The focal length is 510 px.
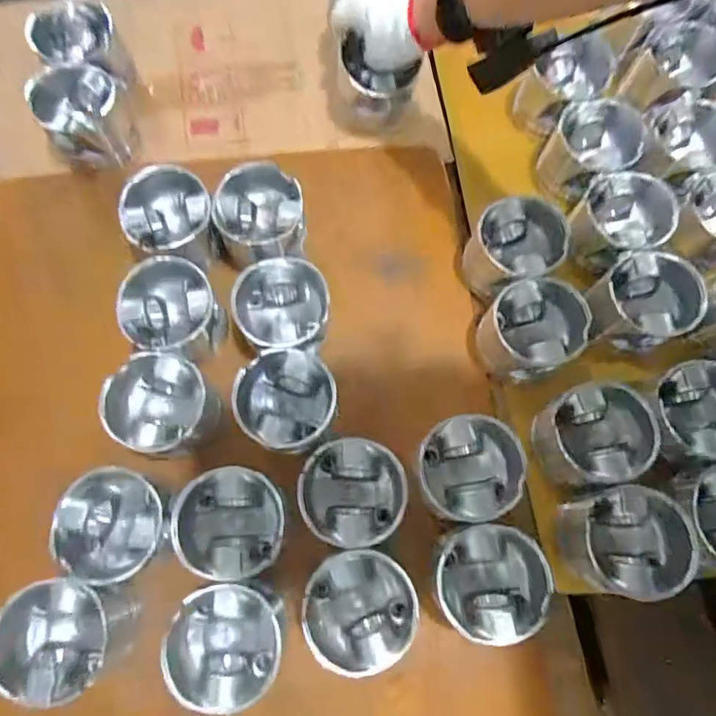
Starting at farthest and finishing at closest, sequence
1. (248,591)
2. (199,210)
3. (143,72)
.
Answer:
(143,72)
(199,210)
(248,591)

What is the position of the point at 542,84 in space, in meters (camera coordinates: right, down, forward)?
(0.205, -0.304, 0.571)

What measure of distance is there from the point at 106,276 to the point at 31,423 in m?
0.19

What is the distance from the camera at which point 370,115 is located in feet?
1.85

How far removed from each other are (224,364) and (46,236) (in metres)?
0.25

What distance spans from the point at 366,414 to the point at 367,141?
0.31 meters

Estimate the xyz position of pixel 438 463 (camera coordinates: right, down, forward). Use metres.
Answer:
(0.072, 0.094, 0.457)

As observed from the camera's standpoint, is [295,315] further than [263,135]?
No

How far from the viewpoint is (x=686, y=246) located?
1.693 ft

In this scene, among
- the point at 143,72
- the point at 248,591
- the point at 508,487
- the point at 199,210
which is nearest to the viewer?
the point at 248,591

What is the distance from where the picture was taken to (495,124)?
65.0 cm

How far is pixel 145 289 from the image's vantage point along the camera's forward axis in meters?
0.48

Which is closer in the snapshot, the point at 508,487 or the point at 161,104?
the point at 508,487

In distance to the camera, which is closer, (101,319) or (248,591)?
(248,591)

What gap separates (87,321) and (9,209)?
0.15 m

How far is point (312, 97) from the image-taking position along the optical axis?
0.62 m

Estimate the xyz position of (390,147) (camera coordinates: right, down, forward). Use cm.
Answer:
(3.7, -24.0, 58.3)

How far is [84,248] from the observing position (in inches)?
22.90

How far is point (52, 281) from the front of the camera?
0.58 m

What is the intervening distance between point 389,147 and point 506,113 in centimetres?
17.3

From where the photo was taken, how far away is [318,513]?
445 millimetres

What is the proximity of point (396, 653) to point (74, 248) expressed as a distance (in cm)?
52.6

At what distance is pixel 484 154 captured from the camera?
674mm
